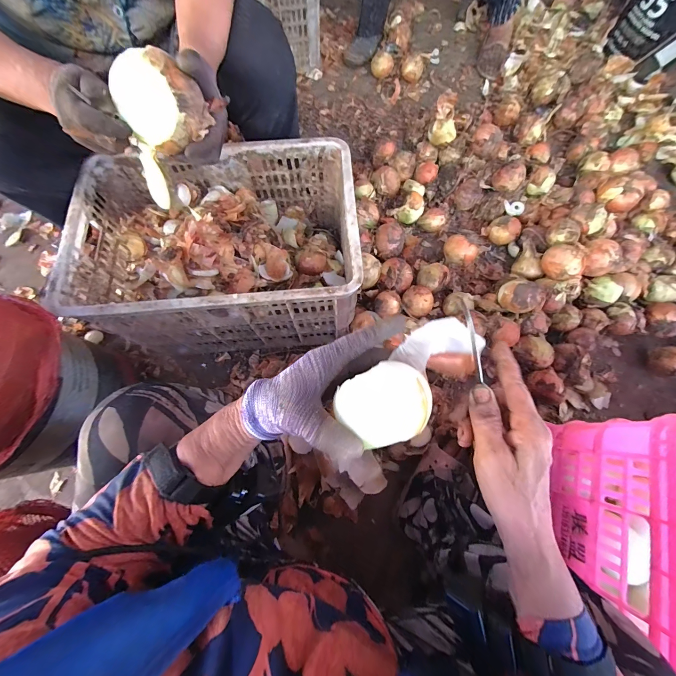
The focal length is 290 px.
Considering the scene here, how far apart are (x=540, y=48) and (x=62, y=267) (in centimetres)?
158.9

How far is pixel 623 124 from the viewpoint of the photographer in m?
1.010

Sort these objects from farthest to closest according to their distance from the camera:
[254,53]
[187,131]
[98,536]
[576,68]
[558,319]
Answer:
[576,68] > [558,319] > [254,53] > [187,131] > [98,536]

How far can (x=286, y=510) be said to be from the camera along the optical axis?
0.648 metres

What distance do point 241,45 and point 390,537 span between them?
0.952m

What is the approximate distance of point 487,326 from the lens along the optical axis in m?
0.675

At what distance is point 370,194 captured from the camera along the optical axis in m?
0.803

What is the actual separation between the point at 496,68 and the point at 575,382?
1115 mm

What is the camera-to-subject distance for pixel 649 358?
0.742 m

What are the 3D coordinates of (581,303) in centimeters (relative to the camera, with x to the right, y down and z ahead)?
(63.2, -8.9, 76.4)

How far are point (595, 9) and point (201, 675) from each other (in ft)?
6.700

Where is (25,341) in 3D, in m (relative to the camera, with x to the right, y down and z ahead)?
(-0.438, 0.005, 0.411)

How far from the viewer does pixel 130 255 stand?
0.643m

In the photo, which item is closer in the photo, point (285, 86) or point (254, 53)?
point (254, 53)

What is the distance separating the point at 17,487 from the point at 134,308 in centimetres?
56.3

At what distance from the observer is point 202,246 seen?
57.5 centimetres

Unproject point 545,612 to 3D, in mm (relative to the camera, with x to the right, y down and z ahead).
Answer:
(149, 197, 212)

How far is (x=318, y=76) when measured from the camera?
105.5 centimetres

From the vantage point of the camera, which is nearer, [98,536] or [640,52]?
[98,536]

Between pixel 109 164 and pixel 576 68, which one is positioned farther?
pixel 576 68

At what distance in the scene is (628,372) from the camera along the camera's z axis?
0.757 metres

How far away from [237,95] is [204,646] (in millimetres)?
710

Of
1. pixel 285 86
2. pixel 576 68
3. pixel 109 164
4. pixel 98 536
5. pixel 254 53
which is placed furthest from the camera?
pixel 576 68
